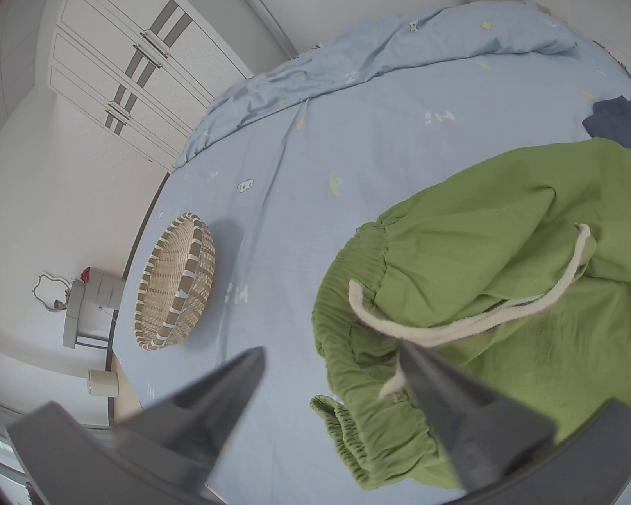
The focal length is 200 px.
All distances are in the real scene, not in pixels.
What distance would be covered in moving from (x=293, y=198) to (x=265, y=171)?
0.132 metres

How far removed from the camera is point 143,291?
1.291 ft

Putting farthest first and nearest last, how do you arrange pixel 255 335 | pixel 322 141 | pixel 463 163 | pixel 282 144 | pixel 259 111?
pixel 259 111 > pixel 282 144 > pixel 322 141 > pixel 255 335 > pixel 463 163

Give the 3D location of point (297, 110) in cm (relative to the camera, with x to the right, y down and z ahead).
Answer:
(-5.1, -37.3, 46.4)

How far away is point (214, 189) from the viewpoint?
20.21 inches

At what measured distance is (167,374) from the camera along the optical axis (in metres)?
0.346

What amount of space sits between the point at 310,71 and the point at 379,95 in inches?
9.70

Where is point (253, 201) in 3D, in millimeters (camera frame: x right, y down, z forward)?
(-123, -101, 387)

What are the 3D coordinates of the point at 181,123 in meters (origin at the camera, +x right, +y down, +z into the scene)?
(-1.015, -0.950, 1.188)

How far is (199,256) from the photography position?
0.297 m

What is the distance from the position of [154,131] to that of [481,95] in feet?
6.722

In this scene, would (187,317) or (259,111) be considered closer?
(187,317)

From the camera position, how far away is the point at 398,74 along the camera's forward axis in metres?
0.333

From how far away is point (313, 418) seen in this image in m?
0.192

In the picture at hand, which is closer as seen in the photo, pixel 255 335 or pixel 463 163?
pixel 463 163

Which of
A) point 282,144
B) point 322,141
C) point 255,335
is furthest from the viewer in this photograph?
point 282,144

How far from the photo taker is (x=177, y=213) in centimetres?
61.6

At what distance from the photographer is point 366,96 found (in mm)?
349

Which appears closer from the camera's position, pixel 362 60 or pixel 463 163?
pixel 463 163

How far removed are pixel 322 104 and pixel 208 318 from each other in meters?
0.524

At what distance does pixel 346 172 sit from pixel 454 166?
6.09 inches

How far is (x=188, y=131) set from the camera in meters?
1.277

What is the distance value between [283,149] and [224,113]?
0.460m
